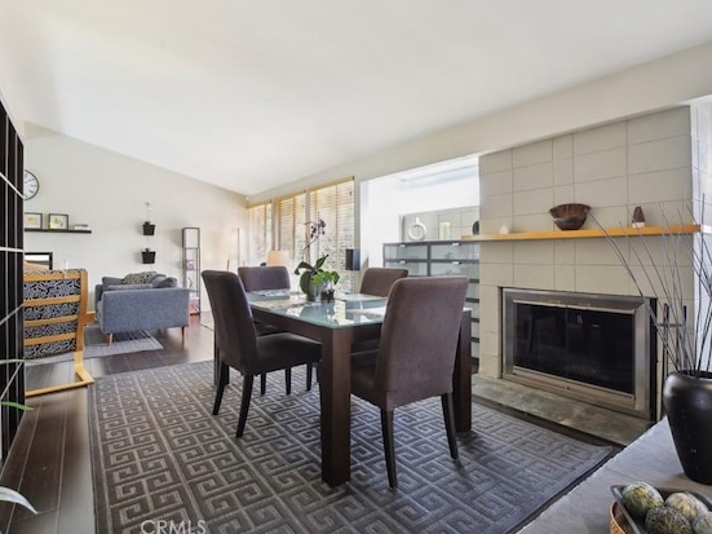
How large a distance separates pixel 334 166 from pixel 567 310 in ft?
11.6

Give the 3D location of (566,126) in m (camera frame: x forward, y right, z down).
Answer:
(2.86, 1.55, -1.03)

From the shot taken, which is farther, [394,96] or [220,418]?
[394,96]

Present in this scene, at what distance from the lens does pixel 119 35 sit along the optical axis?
3433 millimetres

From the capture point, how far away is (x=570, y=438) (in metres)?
2.34

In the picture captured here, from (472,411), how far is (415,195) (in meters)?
3.27

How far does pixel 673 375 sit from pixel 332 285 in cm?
212

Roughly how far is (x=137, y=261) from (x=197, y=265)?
1.02 metres

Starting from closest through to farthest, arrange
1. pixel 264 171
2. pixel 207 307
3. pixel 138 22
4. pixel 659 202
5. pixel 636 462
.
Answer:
pixel 636 462 < pixel 659 202 < pixel 138 22 < pixel 264 171 < pixel 207 307

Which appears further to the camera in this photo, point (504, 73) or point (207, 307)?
point (207, 307)

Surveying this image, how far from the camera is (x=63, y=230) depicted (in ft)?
22.0

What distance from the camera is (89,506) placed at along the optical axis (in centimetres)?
178

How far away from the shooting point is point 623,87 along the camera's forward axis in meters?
2.56

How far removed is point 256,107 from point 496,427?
12.3 ft

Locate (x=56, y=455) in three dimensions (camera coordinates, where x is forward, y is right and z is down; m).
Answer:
(2.22, -1.64, 1.03)

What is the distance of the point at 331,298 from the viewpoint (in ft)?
9.48

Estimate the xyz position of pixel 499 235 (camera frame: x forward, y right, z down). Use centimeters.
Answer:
(328, 121, -26)

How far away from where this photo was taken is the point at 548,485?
6.09 ft

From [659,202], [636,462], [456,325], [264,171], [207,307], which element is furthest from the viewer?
[207,307]

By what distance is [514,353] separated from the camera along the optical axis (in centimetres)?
342

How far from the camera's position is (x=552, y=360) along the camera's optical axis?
10.5 ft

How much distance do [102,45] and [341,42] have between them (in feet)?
7.97

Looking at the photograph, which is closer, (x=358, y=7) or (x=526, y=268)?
(x=358, y=7)
